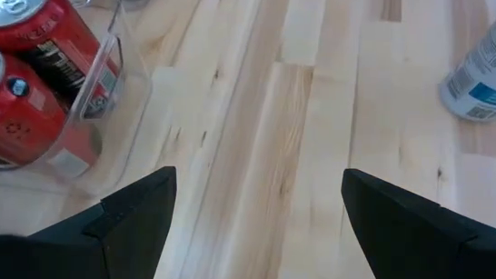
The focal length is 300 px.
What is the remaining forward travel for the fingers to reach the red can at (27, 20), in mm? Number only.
124

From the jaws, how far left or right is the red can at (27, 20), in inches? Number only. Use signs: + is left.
6.2

